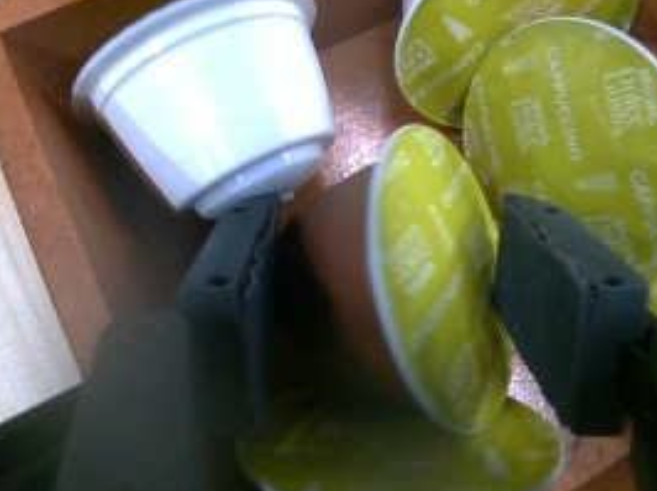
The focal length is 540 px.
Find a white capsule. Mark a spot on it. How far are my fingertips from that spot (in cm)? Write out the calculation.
Where the fingertips would meet: pixel (384, 235), depth: about 11.2 cm
White capsule: pixel (216, 94), depth: about 9.4 cm
Forward = object depth - fingertip depth = 9.4 - 11.2 = -1.8 cm
Right of the fingertips: about -3.1 cm
Down from the fingertips: about -2.6 cm
Total distance = sqrt(forward^2 + right^2 + down^2) = sqrt((-1.8)^2 + (-3.1)^2 + (-2.6)^2) = 4.4 cm
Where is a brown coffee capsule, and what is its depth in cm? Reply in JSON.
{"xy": [426, 267], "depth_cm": 8.0}
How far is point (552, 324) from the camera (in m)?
0.074
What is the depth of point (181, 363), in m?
0.058
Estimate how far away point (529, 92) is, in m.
0.106
